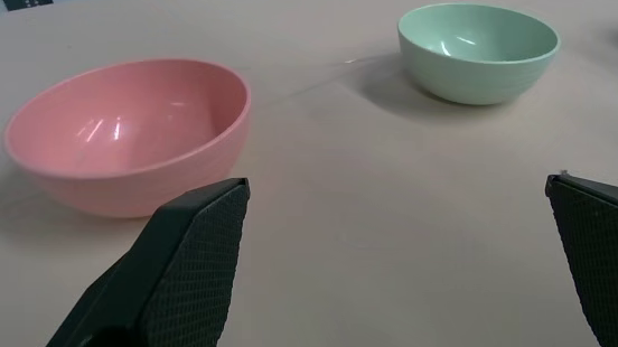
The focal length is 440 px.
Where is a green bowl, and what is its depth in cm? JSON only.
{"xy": [479, 49], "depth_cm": 41.8}
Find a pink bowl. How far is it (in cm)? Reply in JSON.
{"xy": [129, 134], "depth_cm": 30.2}
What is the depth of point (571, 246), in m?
0.10
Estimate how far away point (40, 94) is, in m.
0.26
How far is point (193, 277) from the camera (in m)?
0.07
